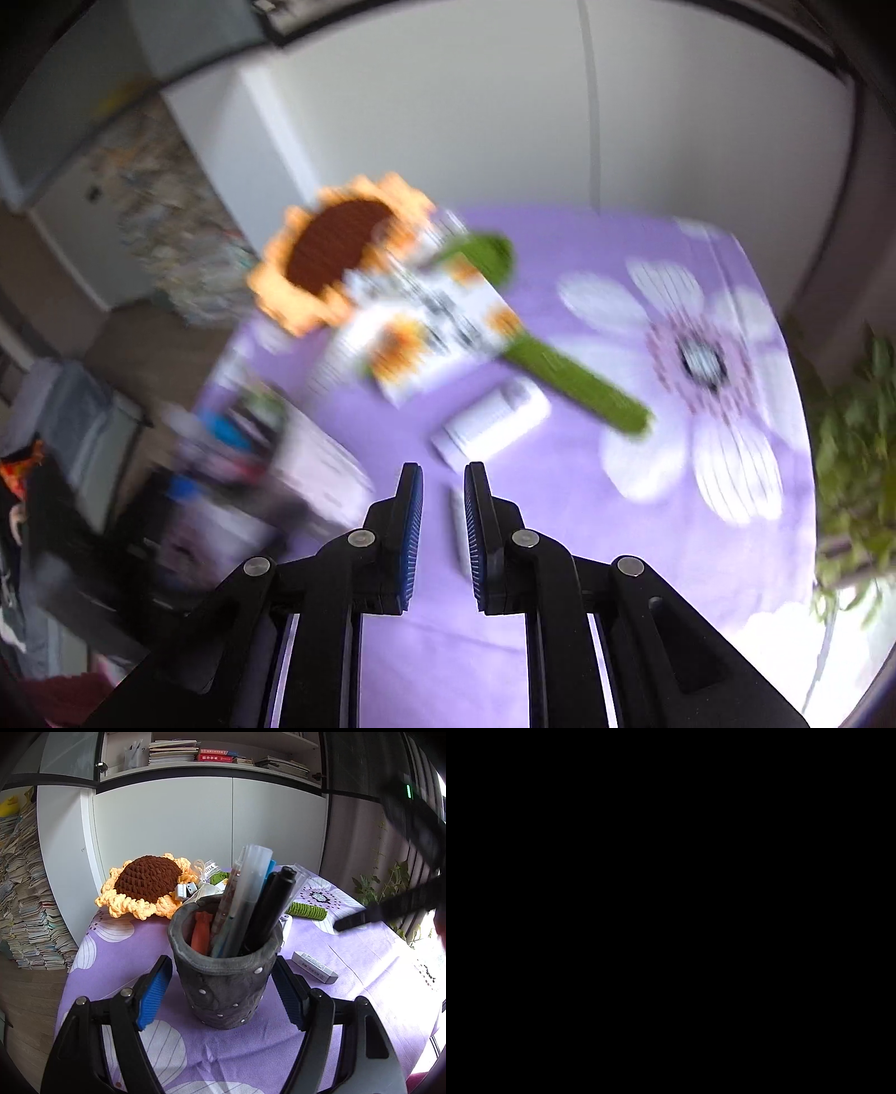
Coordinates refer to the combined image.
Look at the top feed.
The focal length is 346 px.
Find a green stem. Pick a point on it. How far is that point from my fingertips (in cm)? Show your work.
Where the fingertips would meet: pixel (448, 478), depth: about 12.9 cm
Green stem: pixel (577, 381), depth: about 21.7 cm
Ahead = object depth - fingertip depth = 21.7 - 12.9 = 8.8 cm
Right of the fingertips: about 8.6 cm
Down from the fingertips: about -3.7 cm
Straight-line distance = sqrt(ahead^2 + right^2 + down^2) = sqrt(8.8^2 + 8.6^2 + (-3.7)^2) = 12.8 cm
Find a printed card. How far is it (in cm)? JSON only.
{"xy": [426, 331], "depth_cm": 25.5}
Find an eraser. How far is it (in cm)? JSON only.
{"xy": [457, 527], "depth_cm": 20.3}
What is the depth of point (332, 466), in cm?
18.6
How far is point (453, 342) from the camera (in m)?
0.246
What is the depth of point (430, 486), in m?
0.221
